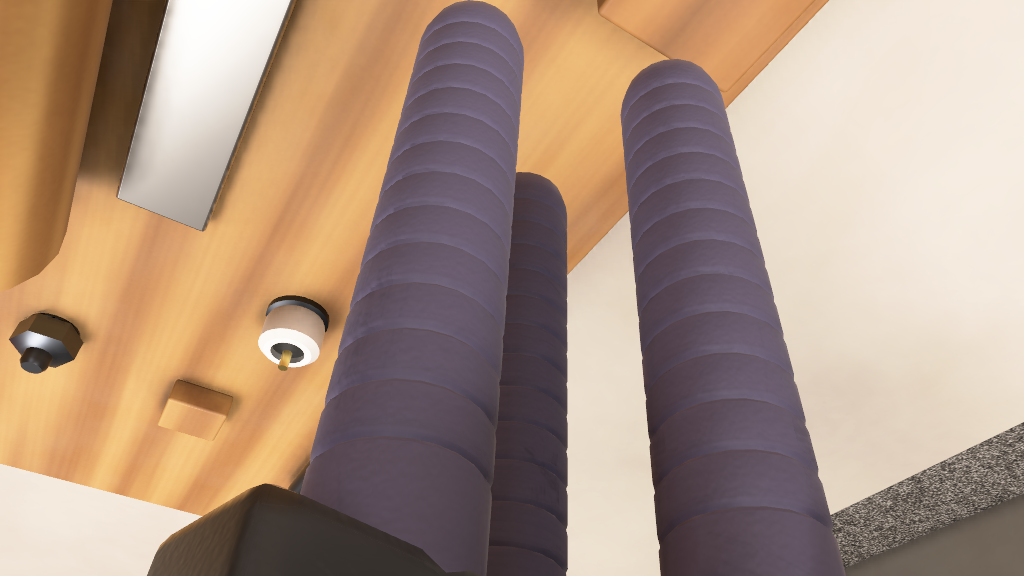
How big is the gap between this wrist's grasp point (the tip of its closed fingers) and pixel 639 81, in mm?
19

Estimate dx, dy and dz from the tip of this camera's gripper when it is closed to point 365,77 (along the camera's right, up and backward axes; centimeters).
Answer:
(-7.4, 6.2, -20.2)

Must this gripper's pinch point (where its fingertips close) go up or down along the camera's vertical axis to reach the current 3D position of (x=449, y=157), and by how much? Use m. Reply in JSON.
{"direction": "down", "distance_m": 0.018}

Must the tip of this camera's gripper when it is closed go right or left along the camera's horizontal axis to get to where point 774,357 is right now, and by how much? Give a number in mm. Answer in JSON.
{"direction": "right", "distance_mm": 21}

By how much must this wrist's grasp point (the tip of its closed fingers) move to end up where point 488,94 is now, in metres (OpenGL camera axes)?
(-0.011, -0.007, 0.036)

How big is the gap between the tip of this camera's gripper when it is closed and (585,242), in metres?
0.274

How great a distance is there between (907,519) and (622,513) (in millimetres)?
1971

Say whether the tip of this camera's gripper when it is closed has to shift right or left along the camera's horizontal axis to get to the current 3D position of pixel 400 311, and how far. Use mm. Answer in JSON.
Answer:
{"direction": "left", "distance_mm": 19}

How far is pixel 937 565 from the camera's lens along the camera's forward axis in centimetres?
226.1

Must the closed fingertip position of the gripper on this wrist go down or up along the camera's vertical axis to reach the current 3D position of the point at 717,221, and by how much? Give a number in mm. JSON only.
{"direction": "down", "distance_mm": 25}

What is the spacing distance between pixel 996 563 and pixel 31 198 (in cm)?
252.7

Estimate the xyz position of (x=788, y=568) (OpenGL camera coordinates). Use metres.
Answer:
(0.024, -0.024, -0.064)

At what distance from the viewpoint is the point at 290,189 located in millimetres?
389

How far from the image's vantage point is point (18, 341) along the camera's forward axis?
46.2cm

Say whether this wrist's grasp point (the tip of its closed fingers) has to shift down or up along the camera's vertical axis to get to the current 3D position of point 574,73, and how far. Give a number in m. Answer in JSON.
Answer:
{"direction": "up", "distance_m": 0.062}

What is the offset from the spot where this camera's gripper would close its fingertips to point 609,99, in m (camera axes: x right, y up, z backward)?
(0.037, 0.053, -0.205)

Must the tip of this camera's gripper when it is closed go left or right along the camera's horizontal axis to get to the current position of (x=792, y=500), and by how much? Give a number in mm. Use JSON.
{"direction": "right", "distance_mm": 18}

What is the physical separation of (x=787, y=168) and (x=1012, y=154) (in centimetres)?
11.2

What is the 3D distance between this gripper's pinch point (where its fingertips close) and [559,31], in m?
0.197

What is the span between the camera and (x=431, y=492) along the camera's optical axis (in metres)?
0.060
